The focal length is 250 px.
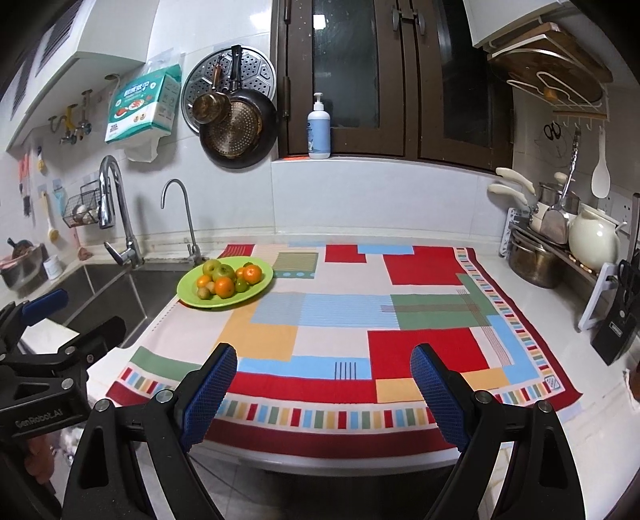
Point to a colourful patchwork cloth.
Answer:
(344, 320)

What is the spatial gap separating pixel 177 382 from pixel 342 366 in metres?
0.24

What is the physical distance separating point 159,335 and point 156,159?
1.914 feet

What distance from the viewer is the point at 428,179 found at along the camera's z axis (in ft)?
1.95

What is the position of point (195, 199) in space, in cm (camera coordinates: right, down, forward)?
(-39.0, -23.0, 65.7)

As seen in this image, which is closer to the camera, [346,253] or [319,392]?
[319,392]

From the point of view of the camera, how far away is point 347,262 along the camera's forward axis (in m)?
0.61

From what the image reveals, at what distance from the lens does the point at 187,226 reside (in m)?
0.70

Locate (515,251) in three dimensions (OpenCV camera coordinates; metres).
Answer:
(0.555, -0.070, 0.553)

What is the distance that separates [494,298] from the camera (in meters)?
0.45

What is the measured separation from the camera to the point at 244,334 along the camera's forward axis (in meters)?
0.38

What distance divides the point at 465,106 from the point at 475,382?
0.75m

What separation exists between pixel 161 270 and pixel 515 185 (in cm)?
112.6

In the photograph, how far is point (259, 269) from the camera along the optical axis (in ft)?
1.63

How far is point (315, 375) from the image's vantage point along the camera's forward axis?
0.31 m

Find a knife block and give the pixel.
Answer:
(616, 320)

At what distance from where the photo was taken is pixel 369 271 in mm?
572

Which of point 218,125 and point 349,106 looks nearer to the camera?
point 218,125

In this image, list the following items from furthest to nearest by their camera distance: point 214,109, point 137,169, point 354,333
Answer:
point 137,169, point 214,109, point 354,333

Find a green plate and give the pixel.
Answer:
(188,294)

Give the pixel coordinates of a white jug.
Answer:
[592, 236]
